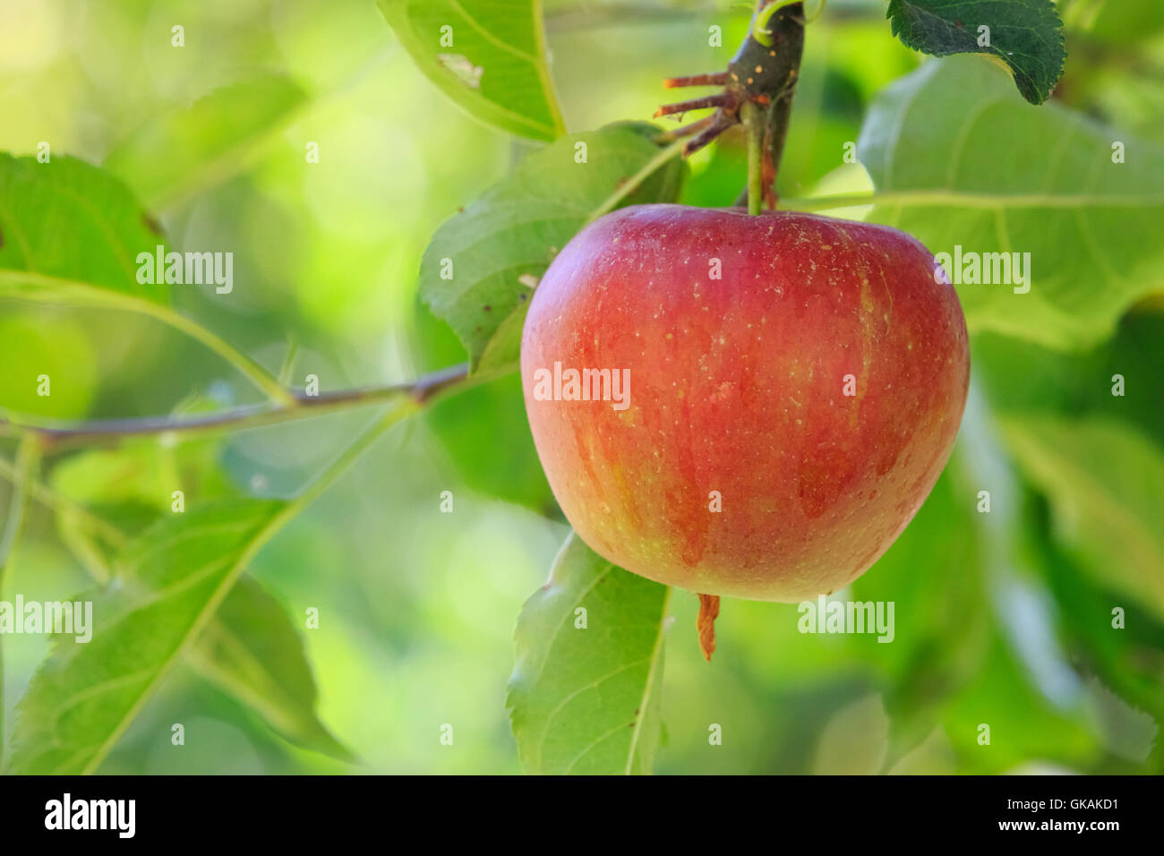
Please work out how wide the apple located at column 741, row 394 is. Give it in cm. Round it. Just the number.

7

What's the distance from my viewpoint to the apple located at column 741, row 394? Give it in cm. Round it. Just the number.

24

